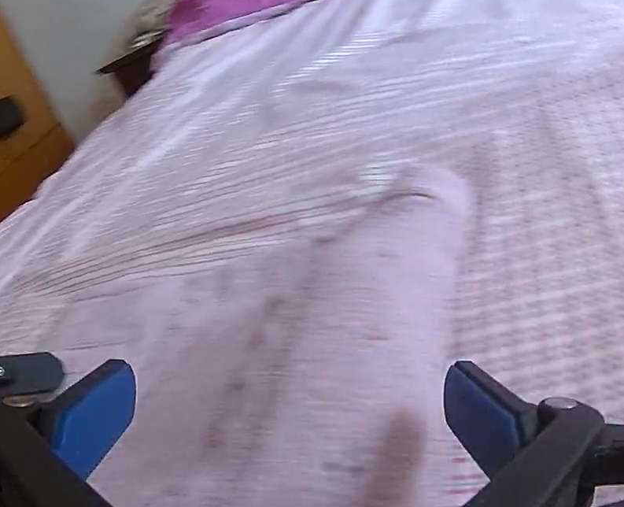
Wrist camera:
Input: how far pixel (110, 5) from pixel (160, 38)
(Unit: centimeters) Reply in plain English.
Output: They're about 59.5 centimeters apart.
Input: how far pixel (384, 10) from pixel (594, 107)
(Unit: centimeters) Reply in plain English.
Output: They're about 60.3 centimeters apart.
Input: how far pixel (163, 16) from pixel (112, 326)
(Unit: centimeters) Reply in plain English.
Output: They're about 176.5 centimeters apart.
